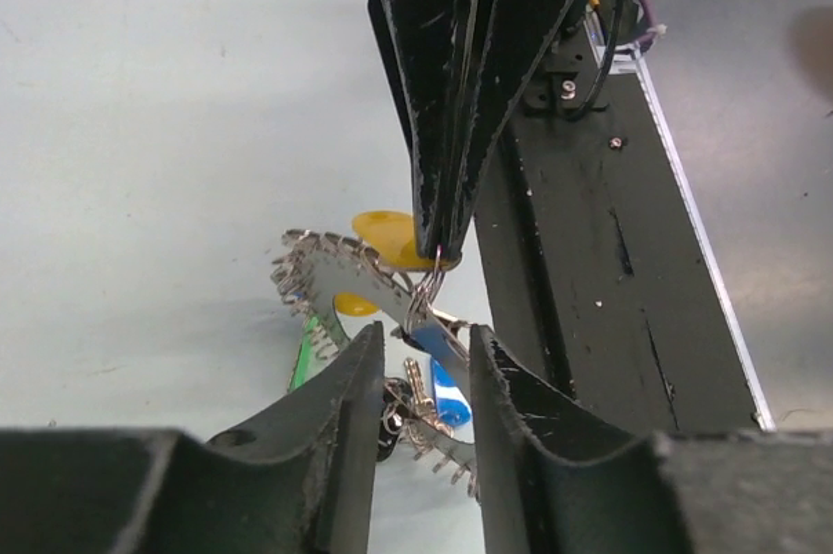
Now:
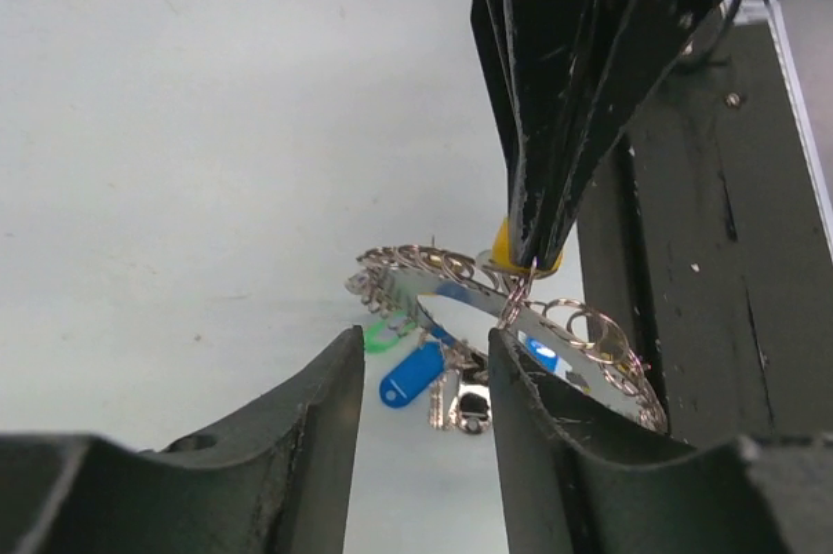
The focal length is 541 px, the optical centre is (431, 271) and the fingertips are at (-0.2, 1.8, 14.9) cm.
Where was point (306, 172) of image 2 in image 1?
[185, 220]
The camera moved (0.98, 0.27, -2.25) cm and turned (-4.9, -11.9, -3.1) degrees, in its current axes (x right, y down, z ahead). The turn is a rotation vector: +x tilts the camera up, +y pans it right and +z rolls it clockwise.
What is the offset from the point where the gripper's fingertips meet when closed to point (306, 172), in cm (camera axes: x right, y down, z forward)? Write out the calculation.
Same point in image 1: (185, 220)
Lens distortion: small
Corrected for the turn = (185, 220) rotated by (4.9, 11.9, 3.1) degrees = (313, 168)
Disparity in x = 313 − 306 = 7 px, too small to triangulate
Estimated depth ≈ 38.2 cm
Right of the camera = (x − centre x) × depth ÷ focal length = (306 − 431) × 38.2 ÷ 541 = -8.8 cm
Down from the camera = (y − centre y) × depth ÷ focal length = (172 − 271) × 38.2 ÷ 541 = -7.0 cm
From the fingertips = (right, down, depth) − fingertips = (-8.8, -7.0, 38.2) − (-0.2, 1.8, 14.9) = (-8.6, -8.8, 23.3) cm
Between the fingers? no
